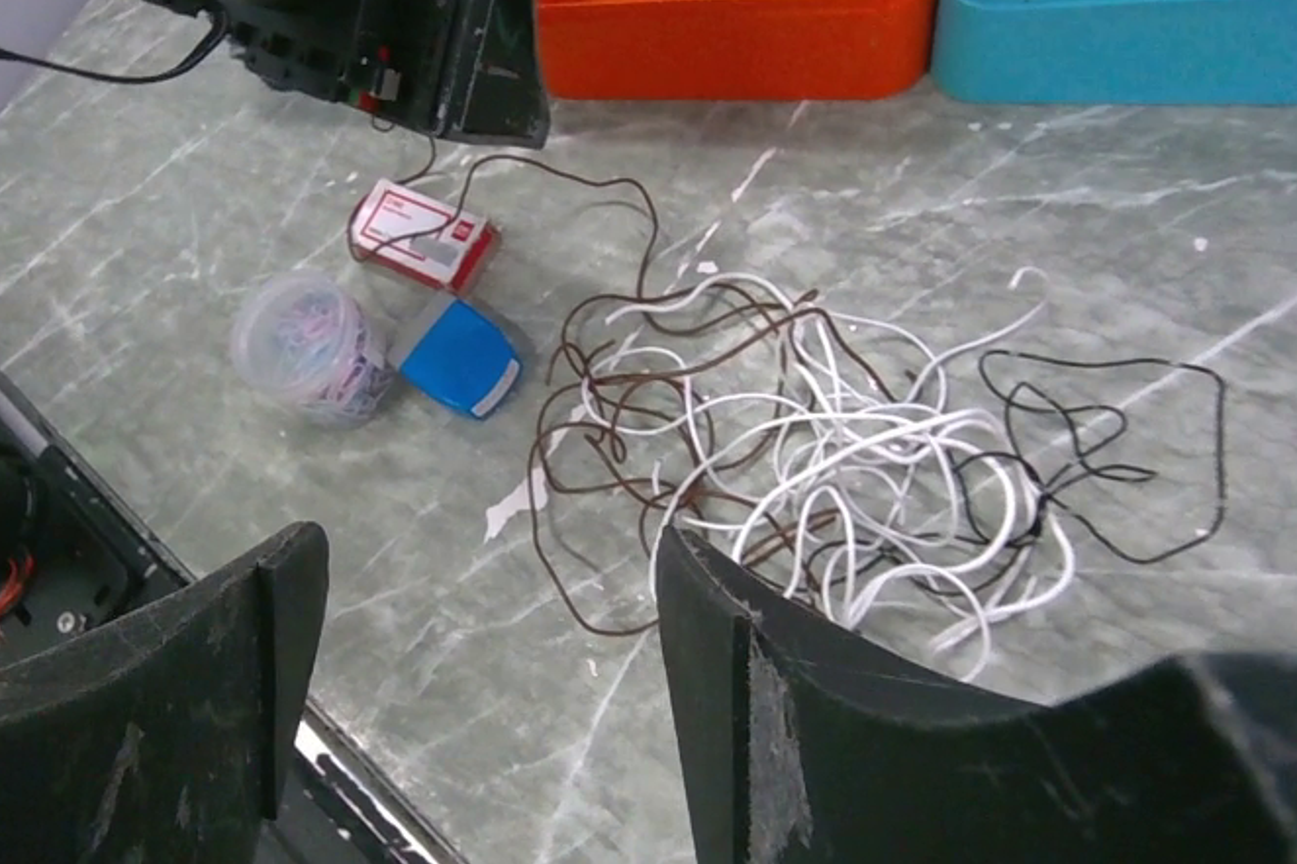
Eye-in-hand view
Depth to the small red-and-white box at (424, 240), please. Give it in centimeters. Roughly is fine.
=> 41 centimeters
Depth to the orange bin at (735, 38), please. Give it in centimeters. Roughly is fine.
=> 36 centimeters
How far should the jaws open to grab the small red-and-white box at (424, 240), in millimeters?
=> 41 millimeters
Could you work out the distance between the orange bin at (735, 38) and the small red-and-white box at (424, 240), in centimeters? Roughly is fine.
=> 16 centimeters
